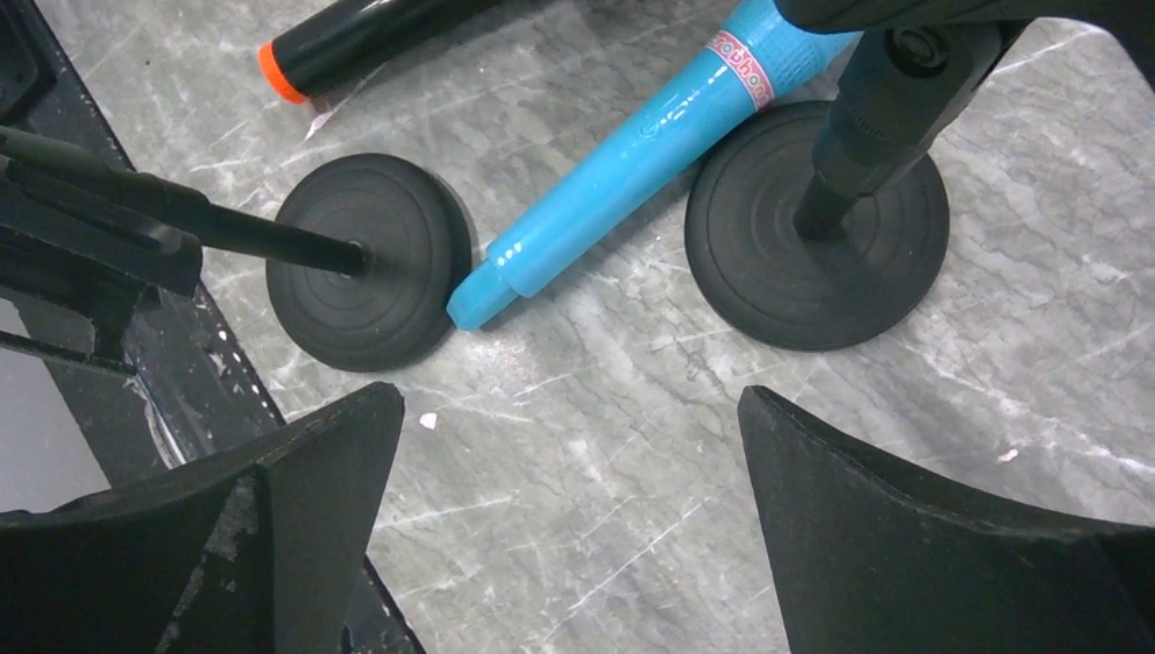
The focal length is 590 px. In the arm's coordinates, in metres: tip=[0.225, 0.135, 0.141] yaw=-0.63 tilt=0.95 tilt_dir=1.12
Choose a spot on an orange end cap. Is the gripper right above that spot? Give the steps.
Orange end cap: pixel (270, 68)
Where the gripper would land: (647, 381)
Gap right in the picture ≈ -0.189 m
Gap up in the picture ≈ 0.161 m
Picture right, in the arm's axes = (cos(yaw), sin(yaw)) = (cos(-0.63), sin(-0.63)) = (0.808, -0.589)
Picture up, in the arm's axes = (-sin(yaw), cos(yaw)) = (0.589, 0.808)
Move = gap right × picture right + gap up × picture up = -0.189 × (0.808, -0.589) + 0.161 × (0.589, 0.808) = (-0.058, 0.241) m
Goal = tip + move = (0.225, 0.135) + (-0.058, 0.241) = (0.167, 0.376) m
Length of the move = √((-0.058)² + 0.241²) = 0.248 m
Lined up (within 0.02 m)? 0.248 ≥ 0.02, so no
